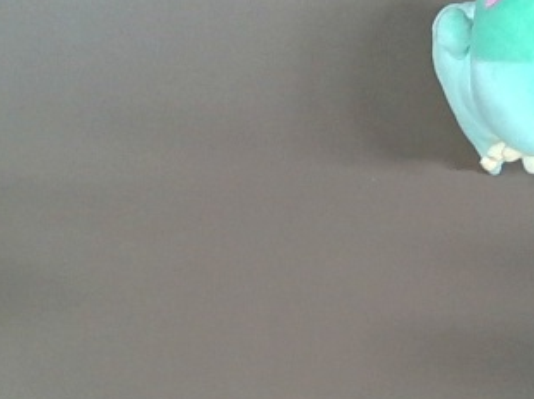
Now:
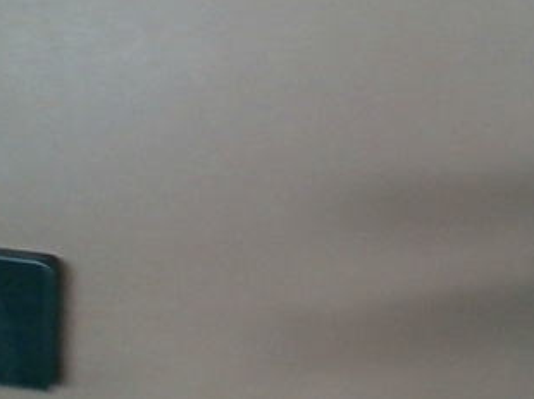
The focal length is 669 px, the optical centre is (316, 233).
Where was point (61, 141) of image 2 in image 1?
out of view
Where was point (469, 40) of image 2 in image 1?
[200, 4]
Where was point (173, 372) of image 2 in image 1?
out of view
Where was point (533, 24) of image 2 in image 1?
[244, 4]
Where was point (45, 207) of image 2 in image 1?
out of view
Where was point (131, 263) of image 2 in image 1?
out of view
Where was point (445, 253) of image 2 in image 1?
[161, 148]
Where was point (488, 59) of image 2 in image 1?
[210, 20]
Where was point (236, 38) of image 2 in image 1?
out of view
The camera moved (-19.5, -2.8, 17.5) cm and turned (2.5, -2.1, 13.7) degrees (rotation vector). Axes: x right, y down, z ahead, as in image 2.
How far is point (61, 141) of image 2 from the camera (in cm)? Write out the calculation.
In image 1: out of view, so can't triangulate
Estimated depth ≈ 38.7 cm
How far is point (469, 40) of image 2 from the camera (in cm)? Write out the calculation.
In image 1: (200, 4)
Lens distortion: small
Corrected for the turn = (200, 4) rotated by (-2.5, 2.1, -13.7) degrees = (180, 68)
Disparity in x = 180 - 469 = -289 px
Pixels from centre = 180 - 316 = -136 px
Depth = (focal length × move right - pixels from centre × move ahead) / disparity = (669 × (-19.5) - (-136) × 17.5) / (-289) = (-13045.5 - (-2380)) / (-289) = -10665.5 / (-289) = 36.9 cm
